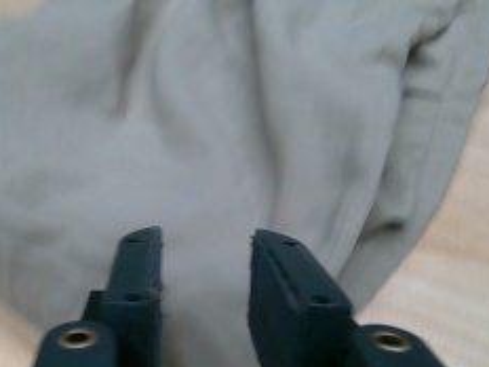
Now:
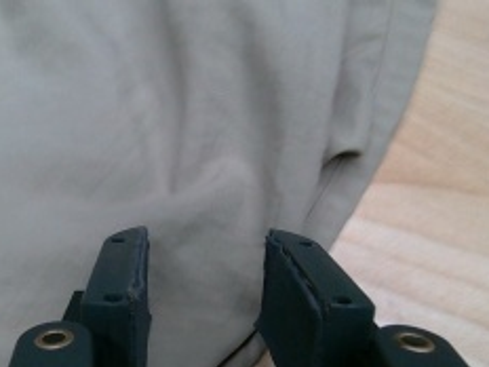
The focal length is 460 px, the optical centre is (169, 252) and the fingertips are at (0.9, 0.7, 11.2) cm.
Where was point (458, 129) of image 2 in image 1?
[484, 219]
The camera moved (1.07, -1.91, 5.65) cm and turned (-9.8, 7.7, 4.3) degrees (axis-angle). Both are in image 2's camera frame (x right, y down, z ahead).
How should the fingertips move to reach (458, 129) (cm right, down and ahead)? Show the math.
Match in image 1: (484, 219)
Lens distortion: small
Without the rotation = (484, 219) rotated by (9.8, -7.7, -4.3) degrees = (402, 123)
Disparity in x = 402 − 458 = -56 px
Pixels from centre = 402 − 169 = 233 px
Depth = (focal length × move right − pixels from centre × move ahead) / disparity = (460 × 1.07 − 233 × 5.65) / (-56) = (492.2 − 1316.45) / (-56) = -824.25 / (-56) = 14.7 cm
Right of the camera = (x − centre x) × depth / focal length = (458 − 169) × 14.7 / 460 = 9.2 cm
Down from the camera = (y − centre y) × depth / focal length = (129 − 252) × 14.7 / 460 = -3.9 cm
From the fingertips = (right, down, depth) − fingertips = (9.2, -3.9, 14.7) − (0.9, 0.7, 11.2) = (8.3, -4.6, 3.5) cm
Between the fingers? no
